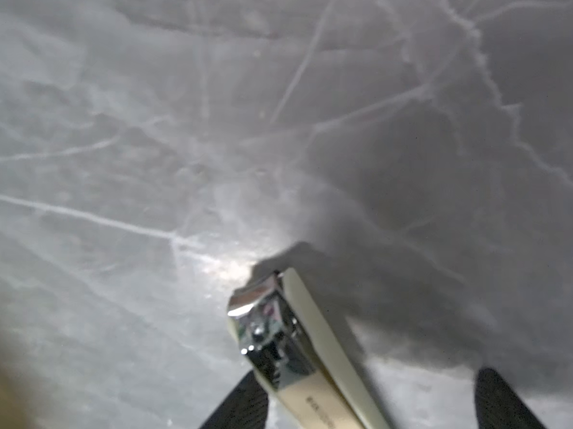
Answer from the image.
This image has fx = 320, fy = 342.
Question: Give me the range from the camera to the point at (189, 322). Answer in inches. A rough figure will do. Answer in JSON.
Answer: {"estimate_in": 4}

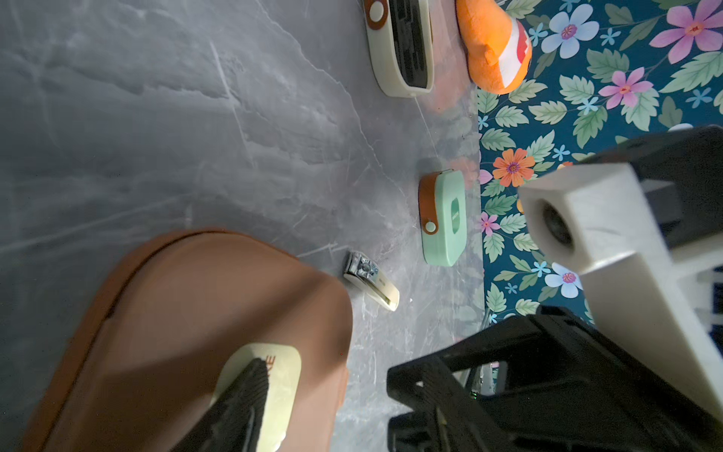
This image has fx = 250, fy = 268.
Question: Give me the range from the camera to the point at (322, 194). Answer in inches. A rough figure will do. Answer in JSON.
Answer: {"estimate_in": 6}

